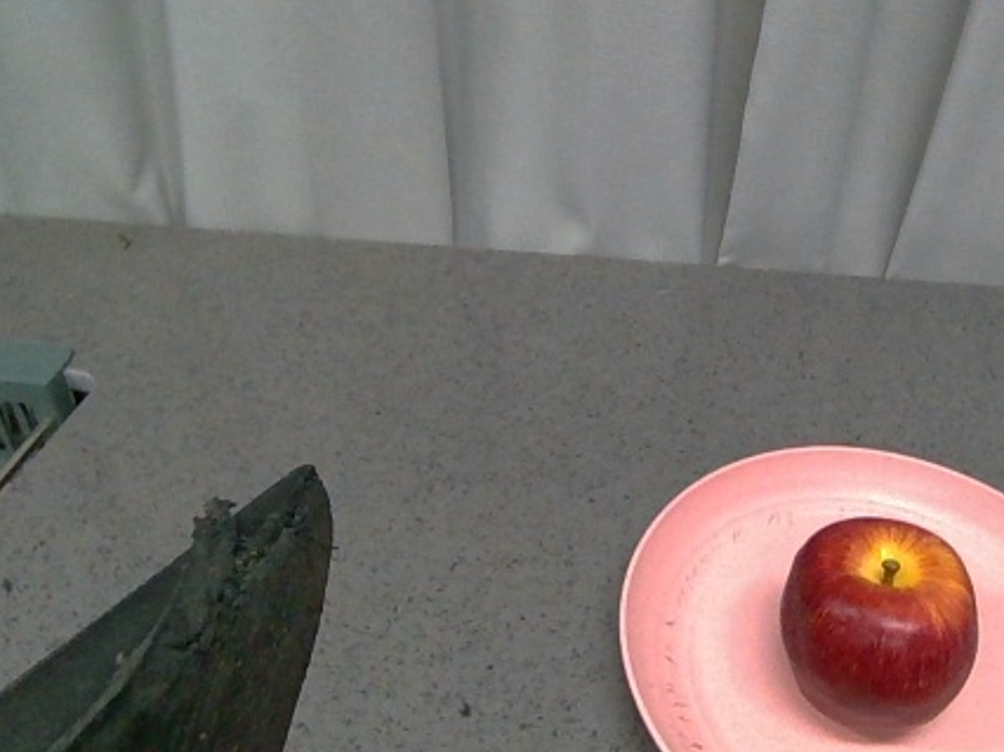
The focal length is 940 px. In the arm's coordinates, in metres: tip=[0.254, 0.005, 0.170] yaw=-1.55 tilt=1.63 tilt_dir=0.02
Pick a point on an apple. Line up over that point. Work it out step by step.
Apple: at (880, 623)
Spot straight below the gripper: below the image
Offset right in the image: about 0.090 m
Offset up in the image: about 0.180 m
Image right, in the arm's axes = (cos(yaw), sin(yaw)) = (cos(-1.55), sin(-1.55)) = (0.021, -1.000)
Image up, in the arm's axes = (-sin(yaw), cos(yaw)) = (1.000, 0.021)
Move = offset right * image right + offset up * image up = 0.090 * (0.021, -1.000) + 0.180 * (1.000, 0.021) = (0.182, -0.086) m
Target = tip + move = (0.254, 0.005) + (0.182, -0.086) = (0.436, -0.081) m
Distance to move = sqrt(0.182^2 + (-0.086)^2) = 0.201 m
Lined up to begin with (within 0.02 m)? 0.201 >= 0.02, so no
